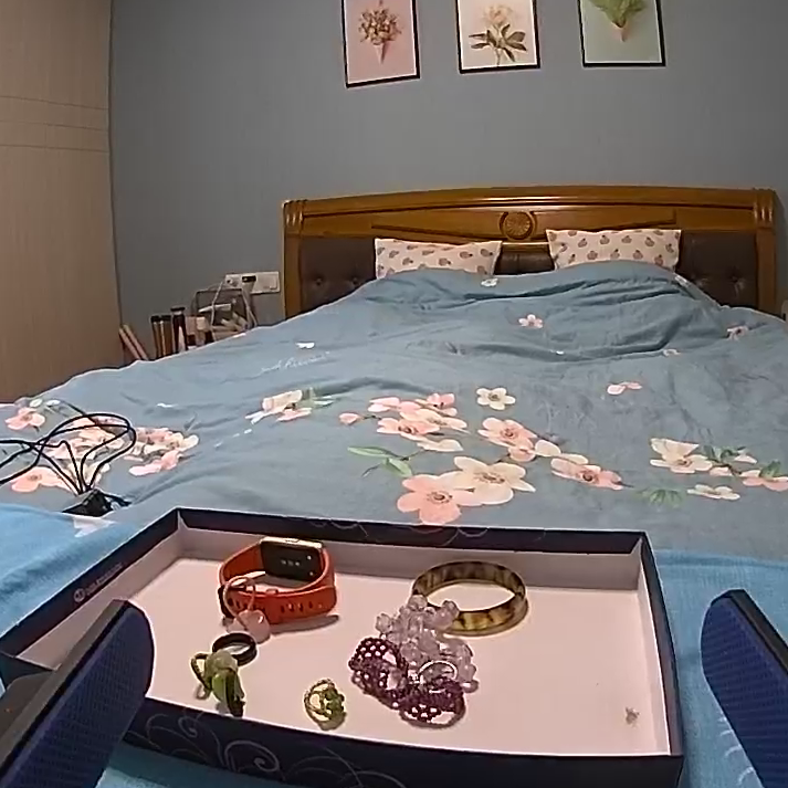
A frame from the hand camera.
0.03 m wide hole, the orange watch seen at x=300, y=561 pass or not no
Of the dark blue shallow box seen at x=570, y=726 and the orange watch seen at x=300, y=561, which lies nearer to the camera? dark blue shallow box
